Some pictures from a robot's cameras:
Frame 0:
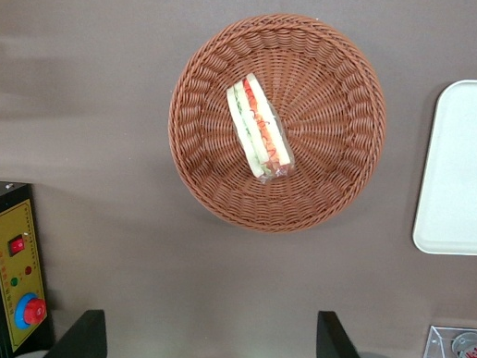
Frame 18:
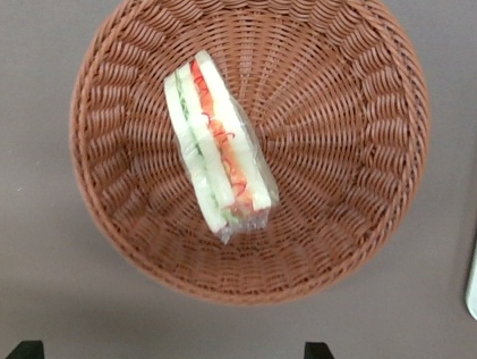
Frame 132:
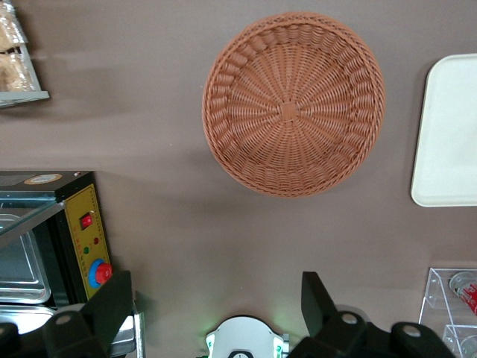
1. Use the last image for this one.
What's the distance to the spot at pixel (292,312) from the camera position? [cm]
The spot at pixel (292,312) lies at roughly 67.4 cm from the camera.
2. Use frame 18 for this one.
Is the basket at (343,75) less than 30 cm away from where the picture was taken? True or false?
false
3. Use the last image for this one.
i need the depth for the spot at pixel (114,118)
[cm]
The distance from the camera to the spot at pixel (114,118) comes out to 55.5 cm.
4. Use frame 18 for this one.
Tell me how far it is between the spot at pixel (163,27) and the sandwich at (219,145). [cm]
The actual distance between the spot at pixel (163,27) and the sandwich at (219,145) is close to 12.3 cm.
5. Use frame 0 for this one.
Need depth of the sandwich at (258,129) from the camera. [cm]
The camera sees the sandwich at (258,129) at a depth of 44.7 cm.
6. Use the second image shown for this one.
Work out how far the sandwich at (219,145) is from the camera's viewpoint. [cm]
From where the picture was taken, the sandwich at (219,145) is about 31.6 cm away.
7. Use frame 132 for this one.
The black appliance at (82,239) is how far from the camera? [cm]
The black appliance at (82,239) appears at a camera distance of 56.3 cm.
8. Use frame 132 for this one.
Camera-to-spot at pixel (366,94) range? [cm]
The estimated depth of the spot at pixel (366,94) from the camera is 46.2 cm.
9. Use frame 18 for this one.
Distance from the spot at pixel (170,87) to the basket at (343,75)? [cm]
From the basket at (343,75) to the spot at pixel (170,87) it is 14.9 cm.
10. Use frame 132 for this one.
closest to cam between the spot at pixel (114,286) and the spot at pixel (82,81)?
Comparing how far the spot at pixel (114,286) and the spot at pixel (82,81) are from the camera, the nearer is the spot at pixel (114,286).
